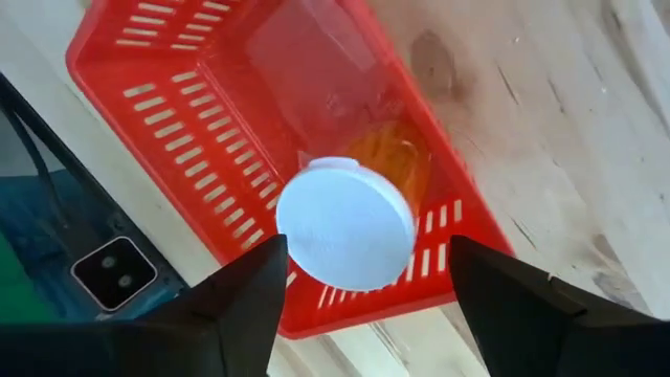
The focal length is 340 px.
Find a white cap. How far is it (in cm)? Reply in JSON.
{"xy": [345, 221], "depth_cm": 10.5}
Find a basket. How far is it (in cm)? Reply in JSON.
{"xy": [231, 85], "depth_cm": 17.6}
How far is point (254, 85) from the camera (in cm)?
17.1
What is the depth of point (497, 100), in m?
0.14
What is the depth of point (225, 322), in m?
0.06
